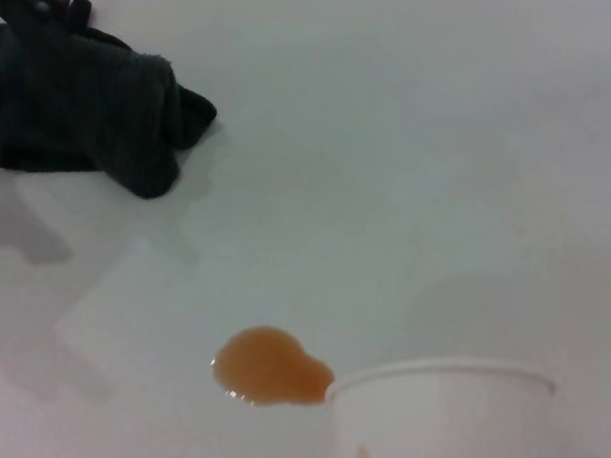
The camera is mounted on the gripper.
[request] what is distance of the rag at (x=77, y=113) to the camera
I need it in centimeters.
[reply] 28.3 centimeters
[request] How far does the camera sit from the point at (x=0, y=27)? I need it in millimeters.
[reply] 308 millimeters
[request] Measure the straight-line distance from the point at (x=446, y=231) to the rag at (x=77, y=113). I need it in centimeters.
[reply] 17.2 centimeters
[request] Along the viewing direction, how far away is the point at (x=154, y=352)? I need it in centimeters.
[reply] 25.3 centimeters
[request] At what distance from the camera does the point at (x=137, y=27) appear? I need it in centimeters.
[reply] 35.9 centimeters
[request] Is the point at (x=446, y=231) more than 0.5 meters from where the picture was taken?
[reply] No
